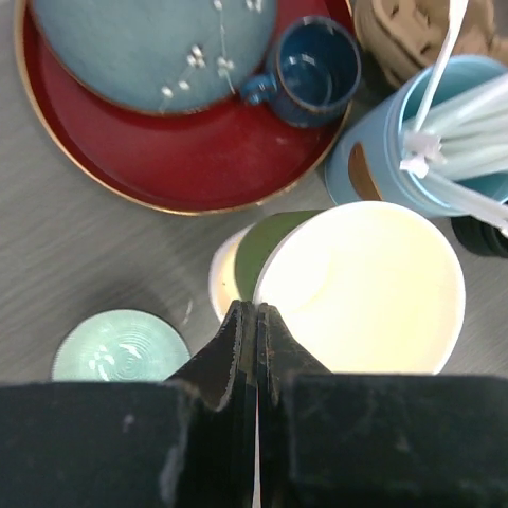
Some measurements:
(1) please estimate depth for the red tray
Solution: approx. 397 mm
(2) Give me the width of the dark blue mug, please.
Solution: approx. 78 mm
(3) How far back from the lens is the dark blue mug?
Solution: approx. 399 mm
